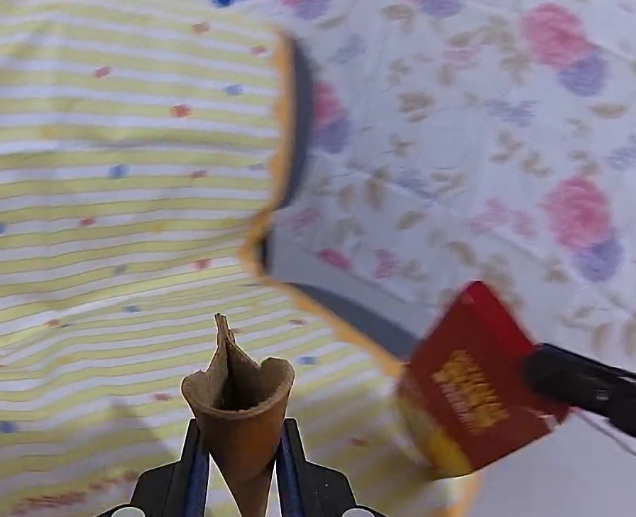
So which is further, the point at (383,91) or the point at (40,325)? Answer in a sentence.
Seen from the camera, of the point at (383,91) and the point at (40,325) the further one is the point at (383,91).
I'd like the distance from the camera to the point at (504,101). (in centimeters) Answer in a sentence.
The range from the camera to the point at (504,101) is 62.1 centimeters.
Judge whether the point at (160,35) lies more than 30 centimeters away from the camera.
Yes.
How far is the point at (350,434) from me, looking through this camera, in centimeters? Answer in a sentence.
Judging by eye, the point at (350,434) is 34.9 centimeters from the camera.
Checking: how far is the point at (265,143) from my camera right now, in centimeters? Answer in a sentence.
Relative to the camera, the point at (265,143) sits at a depth of 53.7 centimeters.
